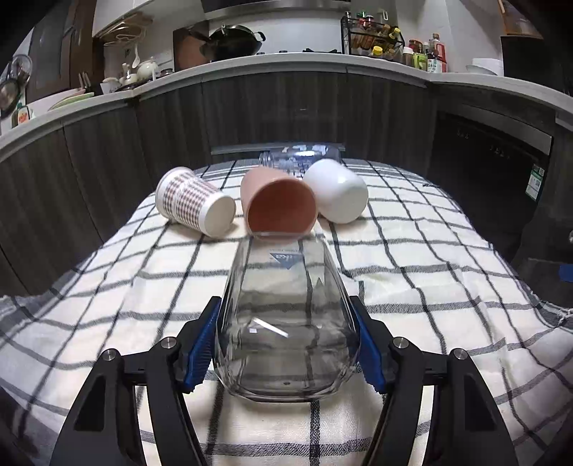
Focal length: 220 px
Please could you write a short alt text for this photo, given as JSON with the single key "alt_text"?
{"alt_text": "Black and blue gripper holding a clear cup above a checked cloth in a kitchen, with other cups lying behind it"}
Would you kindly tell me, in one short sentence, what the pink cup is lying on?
The pink cup is lying on a white cloth with dark grid lines.
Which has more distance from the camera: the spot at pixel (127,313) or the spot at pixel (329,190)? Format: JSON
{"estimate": "spot at pixel (329,190)"}
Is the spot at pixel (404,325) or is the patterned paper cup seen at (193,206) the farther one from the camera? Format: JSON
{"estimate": "patterned paper cup seen at (193,206)"}
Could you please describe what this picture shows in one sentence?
A gripper holds a clear, see-through cup over a white cloth with dark grid lines, with several other cups lying on the cloth and a kitchen counter curving around behind.
